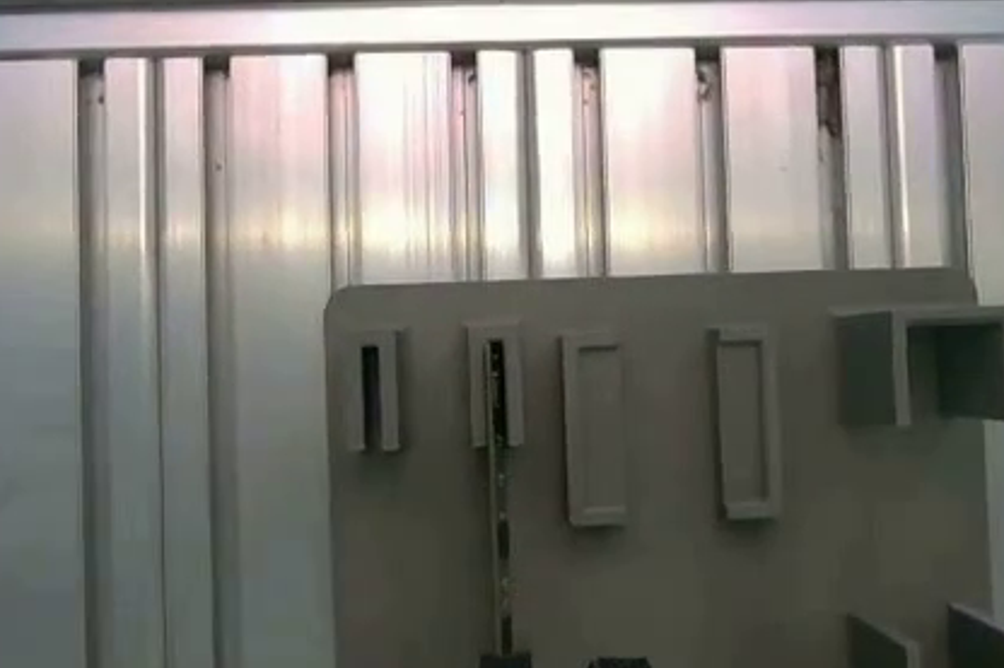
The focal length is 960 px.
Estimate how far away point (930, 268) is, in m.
0.306
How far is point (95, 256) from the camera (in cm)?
30.6
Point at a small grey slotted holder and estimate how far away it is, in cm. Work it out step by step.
Location: (749, 490)
Edges: (336, 574), (985, 547)
Size in pixels = √((985 − 336)² + (574 − 547)²) = 650 px
True size ≈ 20.4 cm
Depth = focal length × true size ÷ size in pixels = 960 × 20.4 ÷ 650 = 30.1 cm
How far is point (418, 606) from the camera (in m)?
0.294
